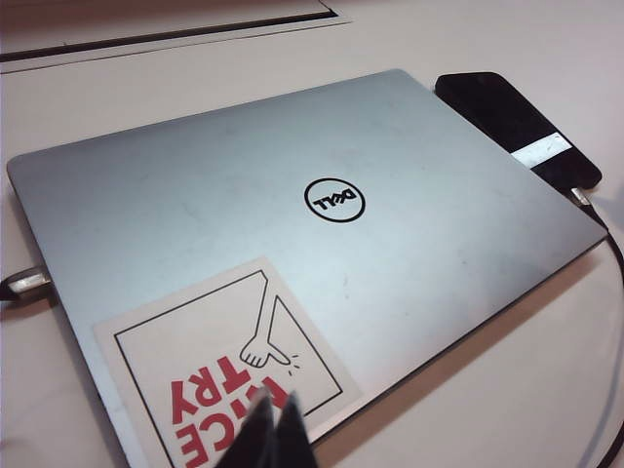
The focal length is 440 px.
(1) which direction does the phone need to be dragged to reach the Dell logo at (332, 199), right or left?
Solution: Left.
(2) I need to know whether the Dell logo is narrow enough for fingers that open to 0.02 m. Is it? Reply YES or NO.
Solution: NO.
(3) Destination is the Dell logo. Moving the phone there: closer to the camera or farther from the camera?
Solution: Closer.
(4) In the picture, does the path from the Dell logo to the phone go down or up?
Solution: Up.
